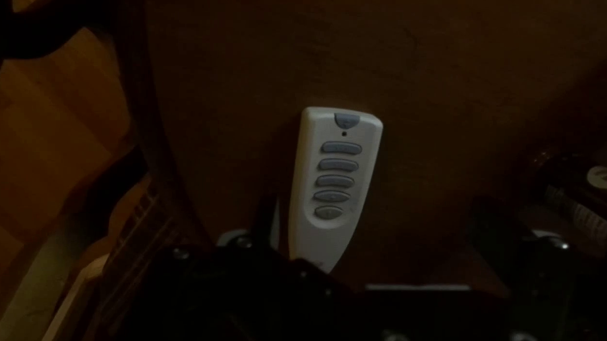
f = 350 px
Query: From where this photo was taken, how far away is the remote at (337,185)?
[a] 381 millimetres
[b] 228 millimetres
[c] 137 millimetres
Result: [b] 228 millimetres
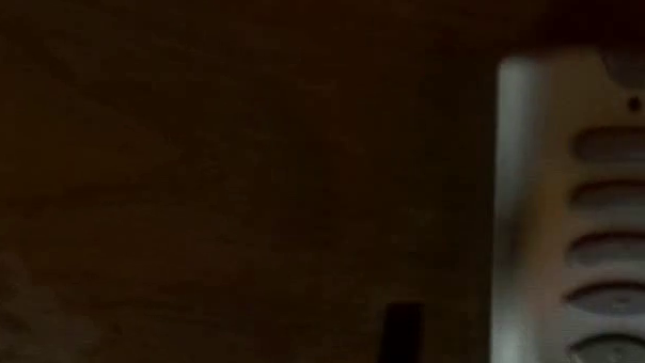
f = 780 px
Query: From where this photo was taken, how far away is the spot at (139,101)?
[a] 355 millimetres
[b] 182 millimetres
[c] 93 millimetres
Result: [b] 182 millimetres
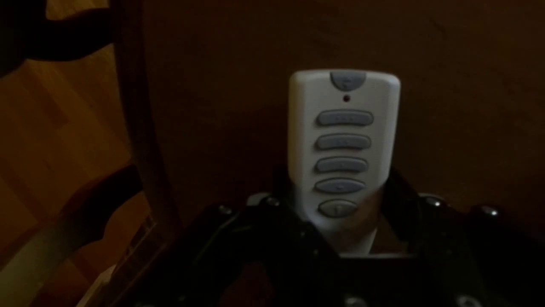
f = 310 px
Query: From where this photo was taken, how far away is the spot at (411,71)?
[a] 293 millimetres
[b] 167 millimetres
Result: [b] 167 millimetres
